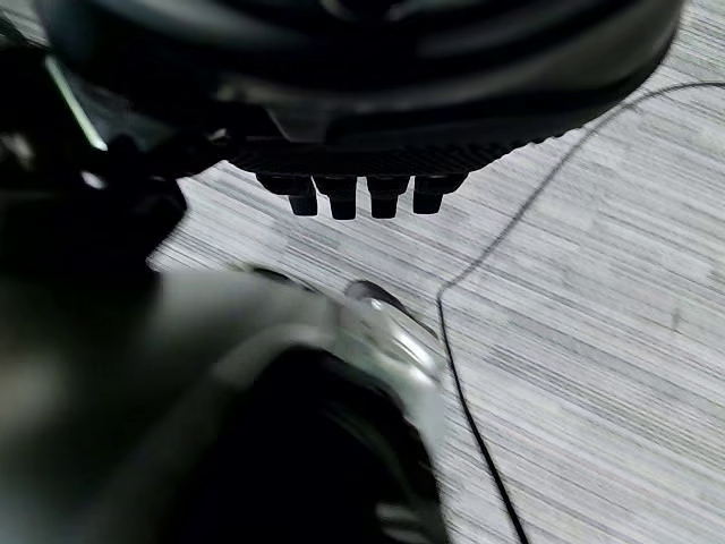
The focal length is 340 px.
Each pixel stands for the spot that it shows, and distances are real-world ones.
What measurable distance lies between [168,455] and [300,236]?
0.58m

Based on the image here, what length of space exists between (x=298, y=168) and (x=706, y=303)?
729mm

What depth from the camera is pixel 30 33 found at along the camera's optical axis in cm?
77.9

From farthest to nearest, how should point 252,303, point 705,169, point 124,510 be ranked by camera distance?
point 705,169
point 252,303
point 124,510

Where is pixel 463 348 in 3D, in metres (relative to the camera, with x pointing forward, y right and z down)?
(0.587, 0.177, 0.113)

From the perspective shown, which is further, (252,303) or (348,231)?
(348,231)

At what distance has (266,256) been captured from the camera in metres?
0.64

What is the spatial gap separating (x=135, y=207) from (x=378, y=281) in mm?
551

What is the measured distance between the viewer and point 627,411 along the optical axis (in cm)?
54.9

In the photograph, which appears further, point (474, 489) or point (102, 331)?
point (474, 489)

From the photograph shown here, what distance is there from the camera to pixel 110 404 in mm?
67

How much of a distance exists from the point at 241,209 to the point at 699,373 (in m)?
0.83

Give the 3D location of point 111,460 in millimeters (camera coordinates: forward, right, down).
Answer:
(63, -46, 33)

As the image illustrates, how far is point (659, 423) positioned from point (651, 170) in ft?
1.34

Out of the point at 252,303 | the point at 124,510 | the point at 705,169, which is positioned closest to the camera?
the point at 124,510

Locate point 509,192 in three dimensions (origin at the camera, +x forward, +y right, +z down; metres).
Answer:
(0.582, 0.253, -0.155)

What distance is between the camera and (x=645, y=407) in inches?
21.46

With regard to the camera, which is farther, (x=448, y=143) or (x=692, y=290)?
(x=692, y=290)

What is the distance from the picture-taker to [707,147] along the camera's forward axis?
20.95 inches

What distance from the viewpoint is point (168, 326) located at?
0.209 ft

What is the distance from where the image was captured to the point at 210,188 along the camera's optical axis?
0.67 meters

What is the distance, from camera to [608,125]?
563 mm

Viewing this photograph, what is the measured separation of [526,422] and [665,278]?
1.055ft
